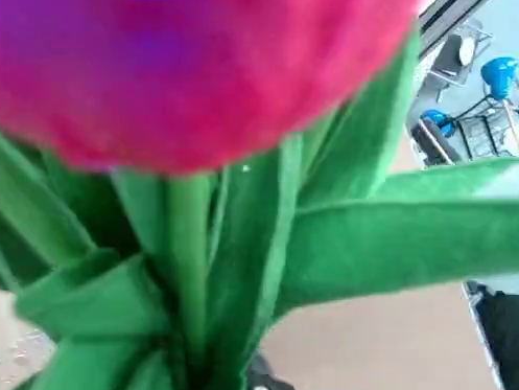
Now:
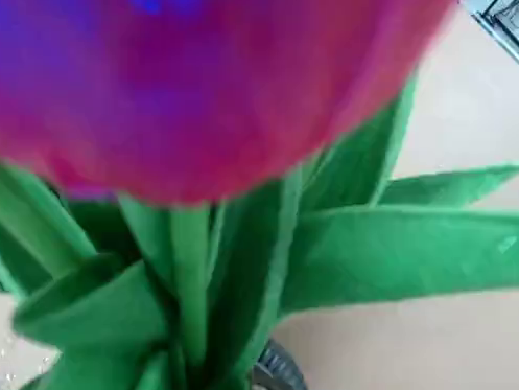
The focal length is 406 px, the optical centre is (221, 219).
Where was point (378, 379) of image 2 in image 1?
[296, 384]
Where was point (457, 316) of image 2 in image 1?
[351, 360]
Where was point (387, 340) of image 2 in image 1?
[308, 363]
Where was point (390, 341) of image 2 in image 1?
[309, 364]
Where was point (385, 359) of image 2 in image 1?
[304, 374]
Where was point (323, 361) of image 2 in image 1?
[268, 366]
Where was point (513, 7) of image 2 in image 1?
[474, 120]
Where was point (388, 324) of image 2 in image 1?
[312, 354]
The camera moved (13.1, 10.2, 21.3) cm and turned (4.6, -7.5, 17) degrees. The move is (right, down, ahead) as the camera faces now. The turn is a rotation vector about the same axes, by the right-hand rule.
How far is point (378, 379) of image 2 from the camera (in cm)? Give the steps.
Match in image 1: (296, 384)
Lens distortion: small
Corrected for the turn = (296, 384) rotated by (-4.6, 7.5, -17) degrees = (410, 391)
Shift in x = 410 - 378 = 32 px
Pixels from centre = 410 - 221 = 189 px
Depth = (focal length * move right - pixels from centre * move ahead) / shift = (406 * 13.1 - 189 * 21.3) / 32 = (5318.6 - 4025.7) / 32 = 1292.9 / 32 = 40.4 cm
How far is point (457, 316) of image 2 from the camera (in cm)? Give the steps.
Match in image 1: (351, 360)
Lens distortion: small
Corrected for the turn = (351, 360) rotated by (-4.6, 7.5, -17) degrees = (461, 350)
Shift in y = 350 - 316 = 34 px
Pixels from centre = 350 - 219 = 131 px
Depth = (focal length * move down - pixels from centre * move ahead) / shift = (406 * 10.2 - 131 * 21.3) / 34 = (4141.2 - 2790.3) / 34 = 1350.9 / 34 = 39.7 cm
